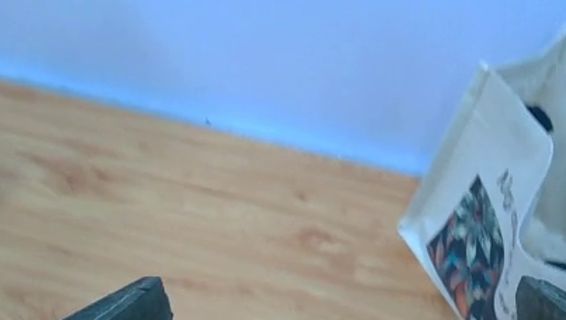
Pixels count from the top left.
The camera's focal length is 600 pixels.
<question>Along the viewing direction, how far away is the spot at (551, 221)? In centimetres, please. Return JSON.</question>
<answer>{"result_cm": 65.8}</answer>
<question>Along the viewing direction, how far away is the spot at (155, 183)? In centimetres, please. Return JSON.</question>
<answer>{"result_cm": 78.3}</answer>
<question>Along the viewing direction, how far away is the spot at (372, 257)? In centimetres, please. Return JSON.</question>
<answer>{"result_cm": 69.9}</answer>
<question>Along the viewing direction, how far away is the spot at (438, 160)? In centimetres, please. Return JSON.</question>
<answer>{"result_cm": 62.6}</answer>
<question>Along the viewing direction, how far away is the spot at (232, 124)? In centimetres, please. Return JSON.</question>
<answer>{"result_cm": 87.6}</answer>
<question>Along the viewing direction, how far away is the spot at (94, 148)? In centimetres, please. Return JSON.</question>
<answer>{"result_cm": 83.0}</answer>
